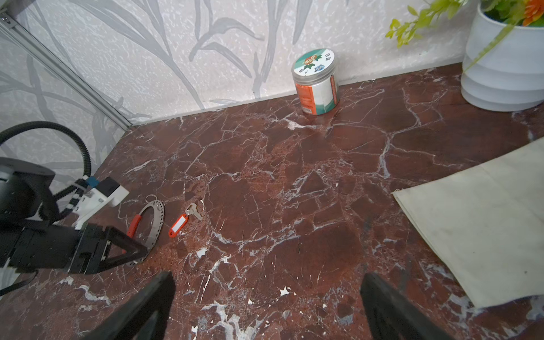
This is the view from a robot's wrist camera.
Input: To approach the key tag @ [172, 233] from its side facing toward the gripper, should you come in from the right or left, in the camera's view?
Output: right
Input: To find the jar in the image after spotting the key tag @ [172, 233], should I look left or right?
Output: right
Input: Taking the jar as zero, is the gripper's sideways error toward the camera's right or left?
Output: left
